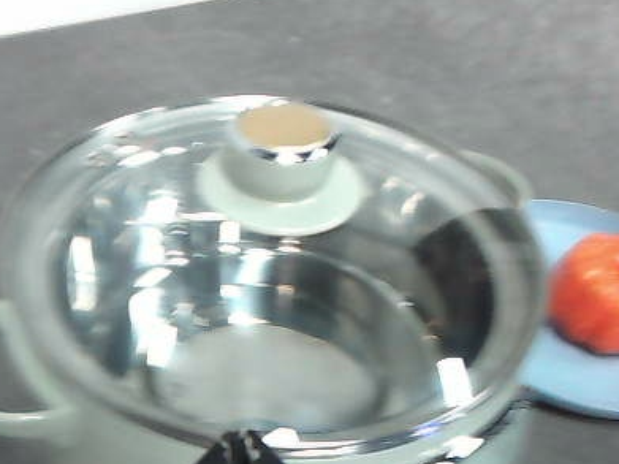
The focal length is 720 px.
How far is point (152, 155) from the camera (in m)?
0.390
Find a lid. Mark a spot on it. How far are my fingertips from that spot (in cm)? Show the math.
Where the fingertips would meet: pixel (239, 454), depth ~ 13.3 cm
Lid: pixel (300, 331), depth ~ 37.7 cm
Ahead = object depth - fingertip depth = 37.7 - 13.3 = 24.4 cm
Right of the fingertips ~ 3.2 cm
Down from the fingertips ~ -1.5 cm
Total distance = sqrt(ahead**2 + right**2 + down**2) = sqrt(24.4**2 + 3.2**2 + (-1.5)**2) = 24.7 cm
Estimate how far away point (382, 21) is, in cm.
82.0
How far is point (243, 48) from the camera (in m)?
0.761
